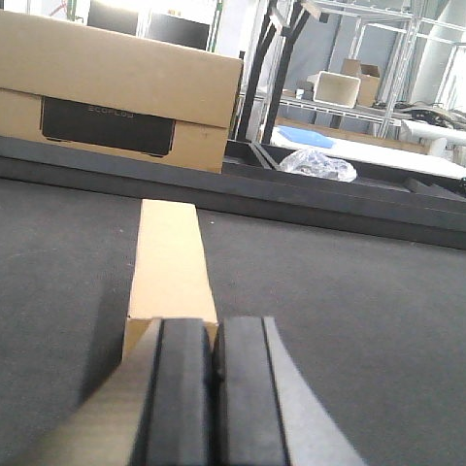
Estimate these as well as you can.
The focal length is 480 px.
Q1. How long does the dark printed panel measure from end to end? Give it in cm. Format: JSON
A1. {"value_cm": 24.9}

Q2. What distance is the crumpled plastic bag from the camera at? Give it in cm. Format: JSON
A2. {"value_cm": 178.7}

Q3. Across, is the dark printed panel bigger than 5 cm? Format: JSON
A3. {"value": true}

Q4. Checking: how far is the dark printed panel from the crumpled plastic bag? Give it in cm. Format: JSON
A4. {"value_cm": 106.5}

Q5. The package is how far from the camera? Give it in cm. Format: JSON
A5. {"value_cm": 36.2}

